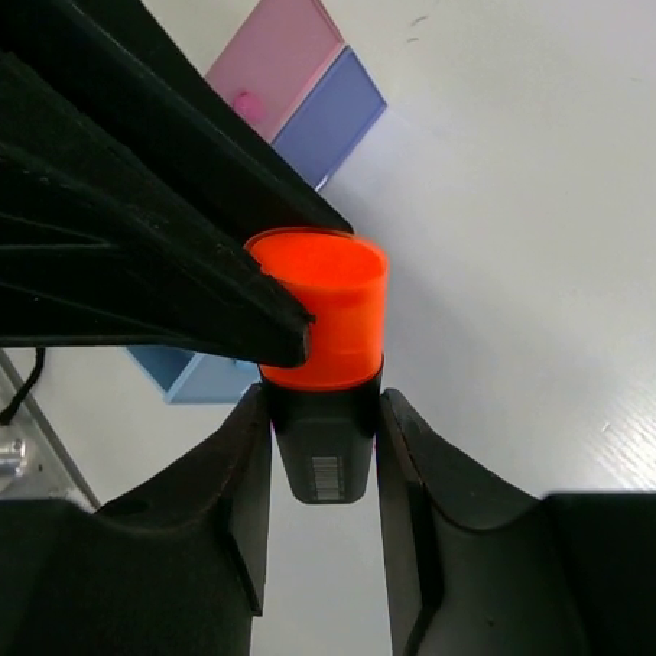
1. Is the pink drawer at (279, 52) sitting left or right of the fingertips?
Left
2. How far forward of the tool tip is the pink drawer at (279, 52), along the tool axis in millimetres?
259 mm
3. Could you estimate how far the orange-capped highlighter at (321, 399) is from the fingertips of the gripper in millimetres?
21 mm
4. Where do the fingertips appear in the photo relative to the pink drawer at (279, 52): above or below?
Below
